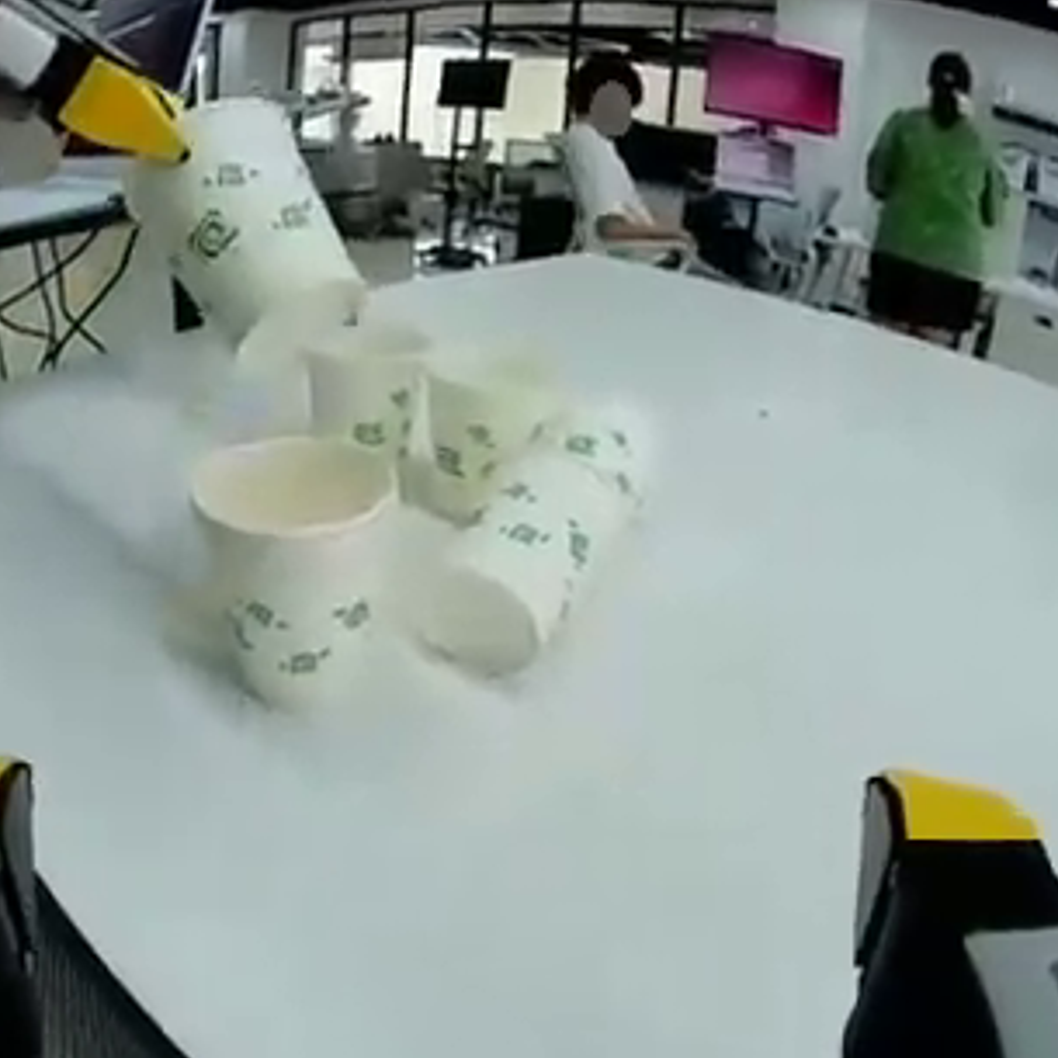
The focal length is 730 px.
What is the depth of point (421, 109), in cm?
539.3
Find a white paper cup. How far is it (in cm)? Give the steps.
Pixel: (490, 400)
Edges: (431, 435), (535, 435)
Apparent size = 535 - 431 = 104 px
True size ≈ 5.6 cm
Distance from the camera = focal length * true size / apparent size = 730 * 5.6 / 104 = 39.3 cm
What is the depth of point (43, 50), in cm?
20.5
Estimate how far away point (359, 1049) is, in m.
0.143
